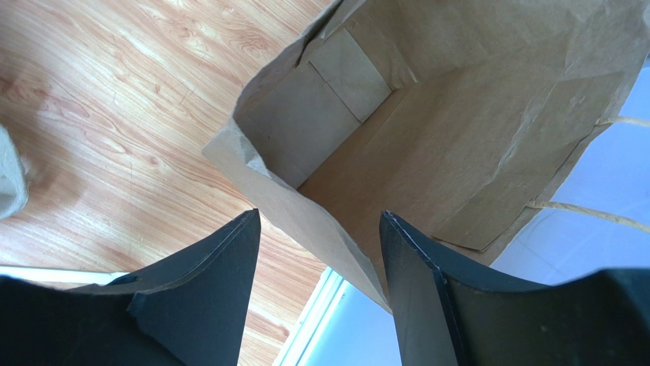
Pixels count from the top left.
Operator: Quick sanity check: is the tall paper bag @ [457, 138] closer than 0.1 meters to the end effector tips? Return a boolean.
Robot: false
